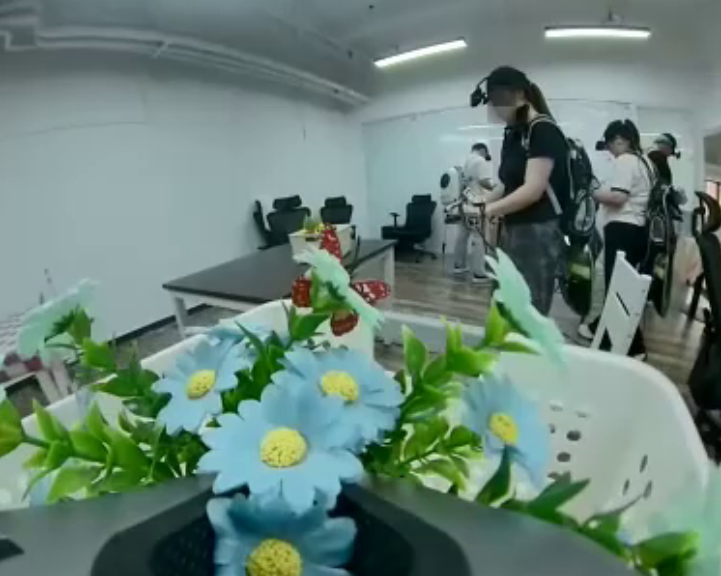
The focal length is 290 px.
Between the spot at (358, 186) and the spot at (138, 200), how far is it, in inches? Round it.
153 inches
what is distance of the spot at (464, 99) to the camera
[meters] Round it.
4.22 meters
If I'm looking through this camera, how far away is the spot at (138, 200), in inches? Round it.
88 inches
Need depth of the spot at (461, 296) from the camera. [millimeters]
3105 millimeters
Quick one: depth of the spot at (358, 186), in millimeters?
5361 millimeters
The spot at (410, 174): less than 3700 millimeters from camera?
no
